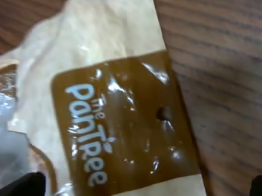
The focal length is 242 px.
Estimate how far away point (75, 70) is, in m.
0.14
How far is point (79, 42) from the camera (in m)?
0.14
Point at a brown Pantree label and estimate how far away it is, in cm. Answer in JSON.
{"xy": [125, 125], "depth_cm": 13.0}
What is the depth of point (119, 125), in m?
0.13
